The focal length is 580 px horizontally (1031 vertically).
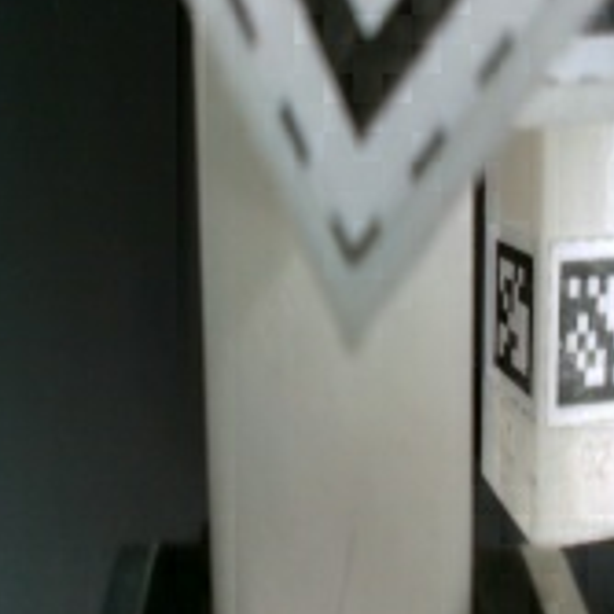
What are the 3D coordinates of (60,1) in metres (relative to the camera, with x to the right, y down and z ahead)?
(-0.064, -0.045, 0.150)

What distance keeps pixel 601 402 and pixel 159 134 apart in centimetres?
11.7

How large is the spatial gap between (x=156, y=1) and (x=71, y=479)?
0.257 feet

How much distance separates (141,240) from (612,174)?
0.388 feet

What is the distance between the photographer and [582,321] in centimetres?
13.7

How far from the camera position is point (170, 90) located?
0.155m

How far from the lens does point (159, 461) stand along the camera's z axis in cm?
16.5

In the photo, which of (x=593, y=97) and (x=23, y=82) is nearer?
(x=593, y=97)

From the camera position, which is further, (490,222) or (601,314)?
(490,222)

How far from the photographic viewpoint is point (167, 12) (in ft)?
0.501

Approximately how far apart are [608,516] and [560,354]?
2.6 cm

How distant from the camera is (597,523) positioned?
142mm

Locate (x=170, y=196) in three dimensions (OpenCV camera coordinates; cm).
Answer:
(-3.7, -1.7, 15.8)

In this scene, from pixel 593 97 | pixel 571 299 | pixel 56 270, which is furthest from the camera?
pixel 56 270

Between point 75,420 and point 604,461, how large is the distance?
0.137 m

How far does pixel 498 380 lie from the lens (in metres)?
0.157

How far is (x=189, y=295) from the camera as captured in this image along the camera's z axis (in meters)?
0.161

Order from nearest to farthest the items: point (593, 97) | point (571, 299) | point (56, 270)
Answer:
point (593, 97)
point (571, 299)
point (56, 270)

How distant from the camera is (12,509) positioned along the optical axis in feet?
0.537

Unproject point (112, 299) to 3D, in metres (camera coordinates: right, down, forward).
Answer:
(-0.054, -0.001, 0.160)

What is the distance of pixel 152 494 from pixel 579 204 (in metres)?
0.119

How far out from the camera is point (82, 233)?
0.515ft

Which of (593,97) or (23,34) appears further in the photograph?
(23,34)
